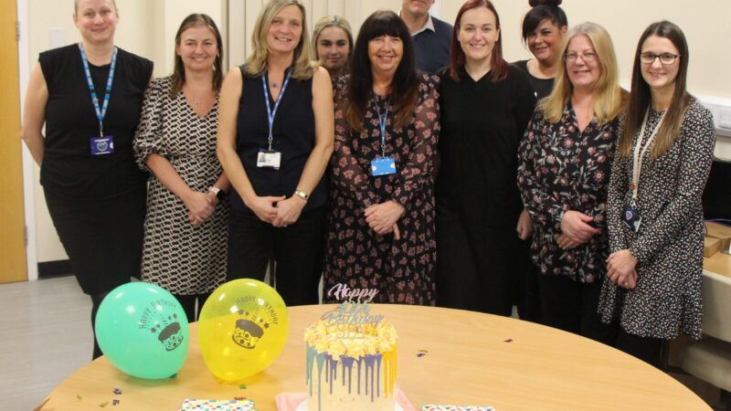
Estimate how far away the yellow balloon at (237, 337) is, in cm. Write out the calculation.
Opposite edges: (239, 279), (239, 381)
Physical size ≈ 24.9 cm
Size in the image = 381 - 279 = 102 px
Focal length ≈ 820 px
Distance from the camera = focal length × physical size / size in the image = 820 × 24.9 / 102 = 200.2 cm
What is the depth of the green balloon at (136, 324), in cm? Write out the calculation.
Opposite edges: (141, 281), (141, 379)
Physical size ≈ 23.7 cm
Size in the image = 379 - 281 = 98 px
Distance from the camera = focal length × physical size / size in the image = 820 × 23.7 / 98 = 198.3 cm
